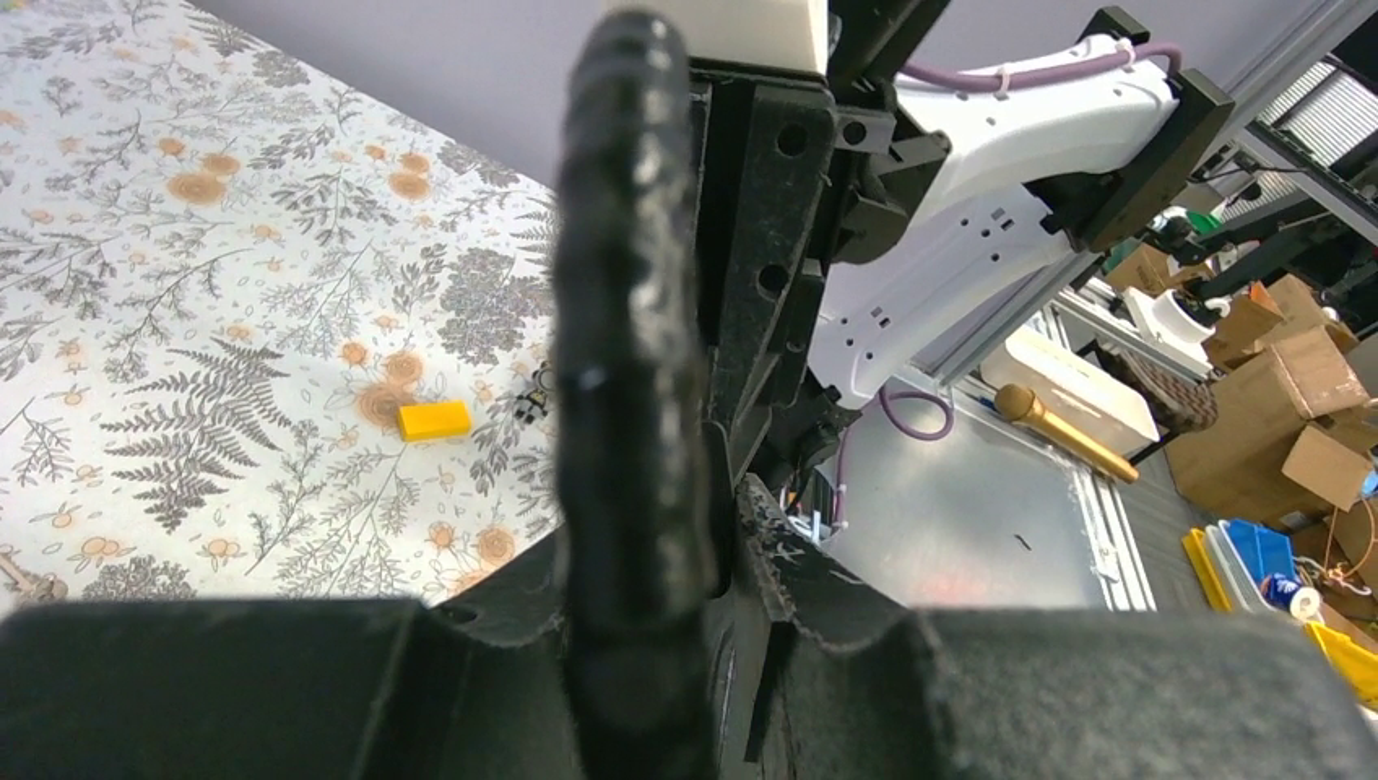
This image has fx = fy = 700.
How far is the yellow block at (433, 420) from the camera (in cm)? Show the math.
True size ~ 5.2 cm
Edges: (398, 425), (469, 415)
Size in the image = sqrt((469 - 398)**2 + (425 - 415)**2) = 72 px
Depth = focal length * true size / size in the image = 700 * 5.2 / 72 = 50.6 cm
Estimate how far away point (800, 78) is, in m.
0.177
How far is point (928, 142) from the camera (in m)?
0.307
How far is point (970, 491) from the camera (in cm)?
80.2
